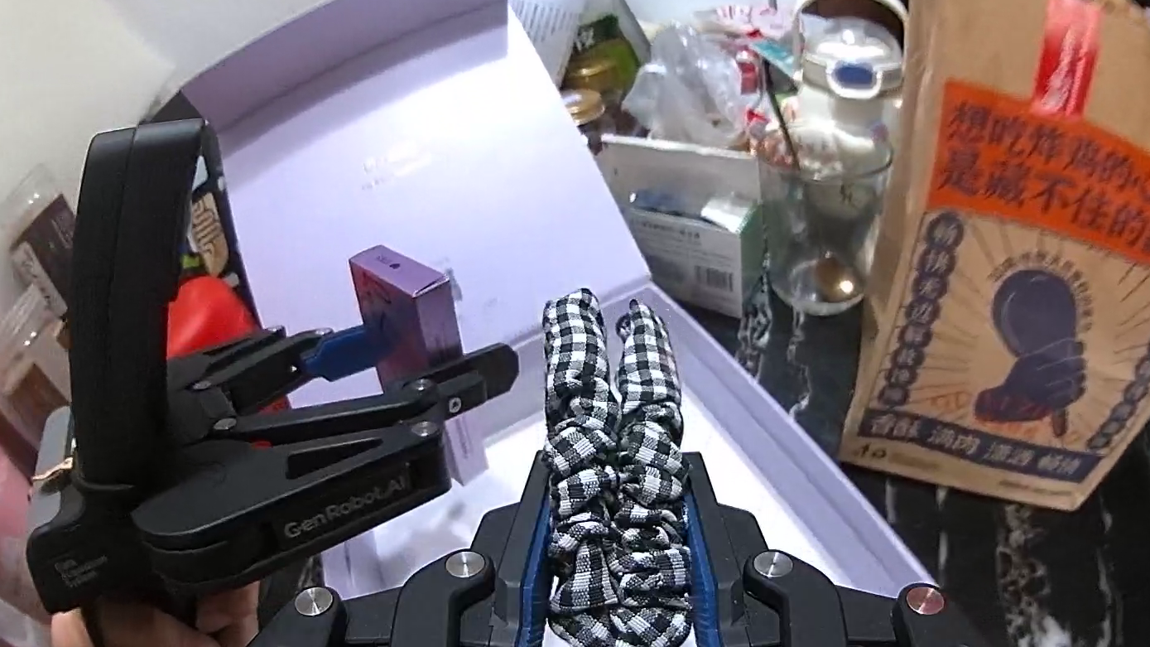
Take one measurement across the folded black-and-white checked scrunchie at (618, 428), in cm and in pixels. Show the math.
Real size ≈ 2.7 cm
Edge pixels: (548, 481), (683, 479)
Size in the image = √((683 − 548)² + (481 − 479)²) = 135 px
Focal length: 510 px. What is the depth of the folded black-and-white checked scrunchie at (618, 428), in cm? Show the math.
Distance from the camera = focal length × real size / size in the image = 510 × 2.7 / 135 = 10.2 cm
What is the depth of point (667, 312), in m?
0.28
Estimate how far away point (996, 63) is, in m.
0.10
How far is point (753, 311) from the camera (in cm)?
34.2
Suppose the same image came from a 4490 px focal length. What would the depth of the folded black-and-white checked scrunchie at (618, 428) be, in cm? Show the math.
Distance from the camera = focal length × real size / size in the image = 4490 × 2.7 / 135 = 89.8 cm
